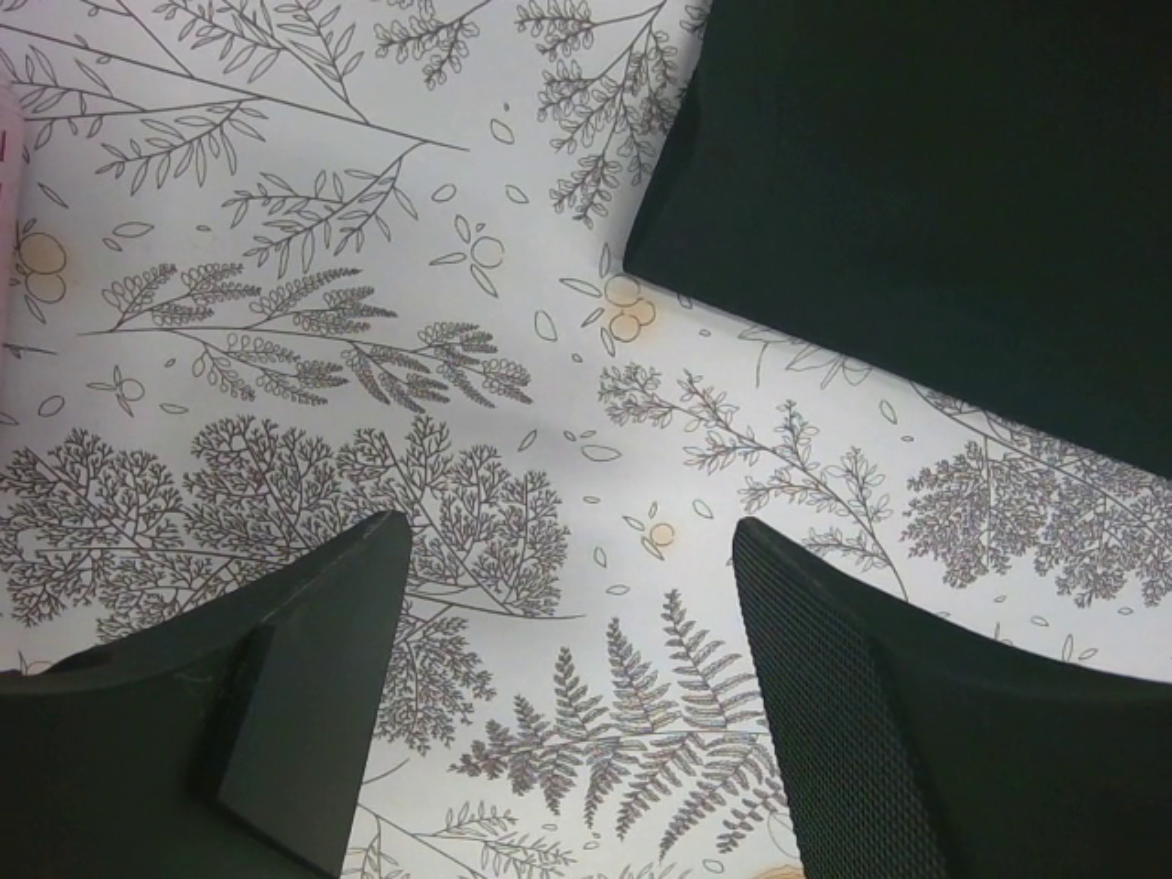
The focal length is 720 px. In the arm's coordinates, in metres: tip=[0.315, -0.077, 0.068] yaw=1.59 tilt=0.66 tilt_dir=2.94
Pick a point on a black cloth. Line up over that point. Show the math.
Black cloth: pixel (922, 187)
Spot straight below the gripper: (534, 465)
Error right in the picture ~ 0.105 m
Error up in the picture ~ 0.076 m
Picture right, in the arm's axes = (cos(yaw), sin(yaw)) = (cos(1.59), sin(1.59)) = (-0.019, 1.000)
Picture up, in the arm's axes = (-sin(yaw), cos(yaw)) = (-1.000, -0.019)
Move = error right * picture right + error up * picture up = 0.105 * (-0.019, 1.000) + 0.076 * (-1.000, -0.019) = (-0.078, 0.104) m
Goal = tip + move = (0.315, -0.077) + (-0.078, 0.104) = (0.237, 0.027) m
Length of the move = sqrt((-0.078)**2 + 0.104**2) = 0.130 m
Lined up before the move (within 0.02 m)? 0.130 >= 0.02, so no
